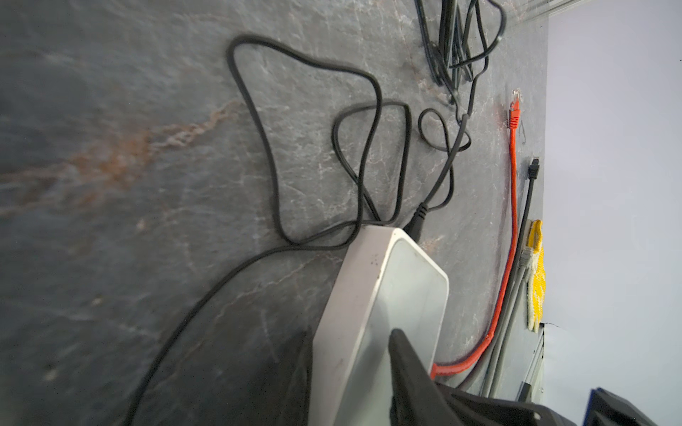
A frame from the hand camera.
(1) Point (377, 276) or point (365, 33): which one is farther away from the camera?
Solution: point (365, 33)
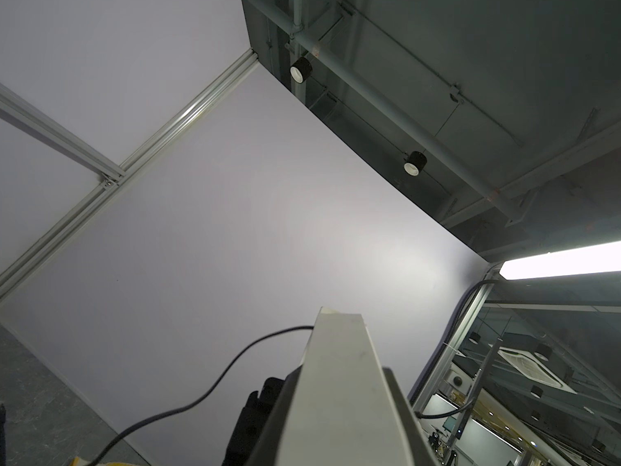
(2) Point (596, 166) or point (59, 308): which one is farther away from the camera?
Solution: point (596, 166)
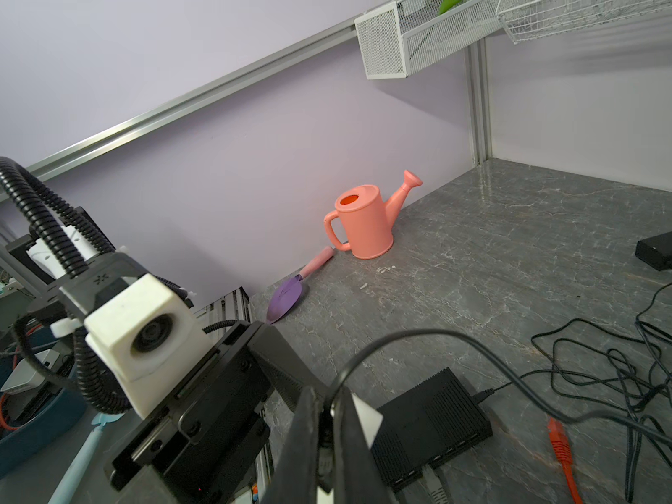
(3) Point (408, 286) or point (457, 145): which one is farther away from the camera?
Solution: point (457, 145)
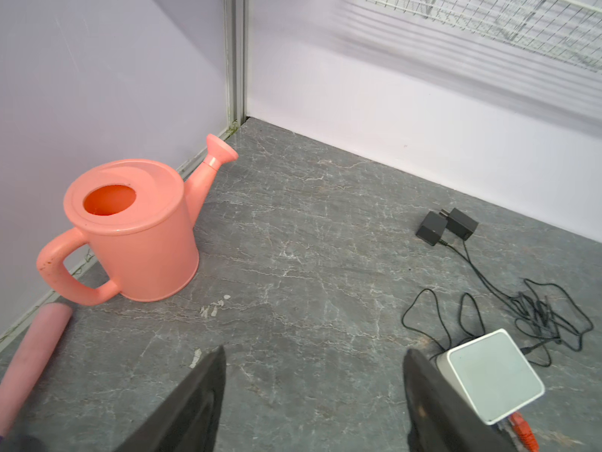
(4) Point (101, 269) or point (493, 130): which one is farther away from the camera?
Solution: point (493, 130)
